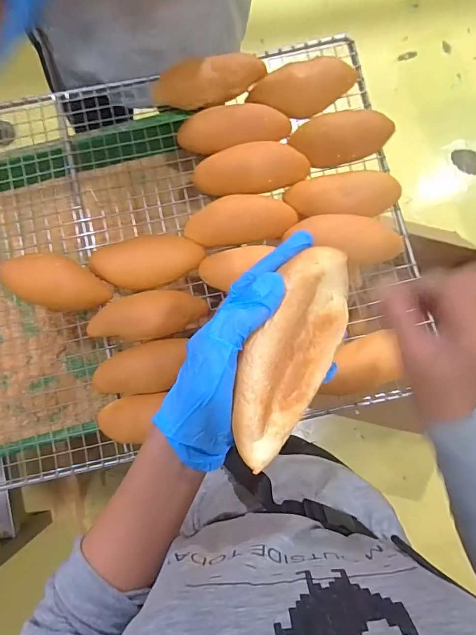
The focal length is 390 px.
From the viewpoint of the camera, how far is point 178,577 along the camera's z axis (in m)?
0.229

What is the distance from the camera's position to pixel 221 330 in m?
0.242

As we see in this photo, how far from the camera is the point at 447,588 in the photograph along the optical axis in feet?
0.725

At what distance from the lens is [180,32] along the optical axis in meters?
0.606

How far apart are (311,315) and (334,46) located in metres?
0.544

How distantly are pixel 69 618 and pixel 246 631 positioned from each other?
15.3 cm

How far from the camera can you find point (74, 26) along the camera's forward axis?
0.582 m

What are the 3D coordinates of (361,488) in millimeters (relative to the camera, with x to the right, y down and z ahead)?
(134, 186, 423)

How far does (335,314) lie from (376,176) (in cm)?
37.1

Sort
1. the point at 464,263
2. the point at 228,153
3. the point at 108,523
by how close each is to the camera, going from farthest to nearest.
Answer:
the point at 464,263, the point at 228,153, the point at 108,523

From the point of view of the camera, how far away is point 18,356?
598 millimetres

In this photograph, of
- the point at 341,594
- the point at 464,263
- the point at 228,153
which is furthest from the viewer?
the point at 464,263

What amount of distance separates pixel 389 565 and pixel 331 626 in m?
0.072

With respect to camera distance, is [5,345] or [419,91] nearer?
[5,345]

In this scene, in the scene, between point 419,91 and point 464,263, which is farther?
point 419,91

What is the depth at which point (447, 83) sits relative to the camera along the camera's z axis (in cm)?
161.9

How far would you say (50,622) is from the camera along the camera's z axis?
0.260 meters

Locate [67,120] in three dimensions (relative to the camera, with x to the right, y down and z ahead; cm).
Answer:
(-24.8, -28.3, 58.0)

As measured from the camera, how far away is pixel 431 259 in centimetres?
133.1

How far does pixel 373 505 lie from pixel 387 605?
0.667 ft

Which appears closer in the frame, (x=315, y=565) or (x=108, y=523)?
(x=315, y=565)

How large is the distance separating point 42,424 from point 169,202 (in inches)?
15.07

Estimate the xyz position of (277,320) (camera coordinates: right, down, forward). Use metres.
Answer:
(0.024, 0.003, 0.244)
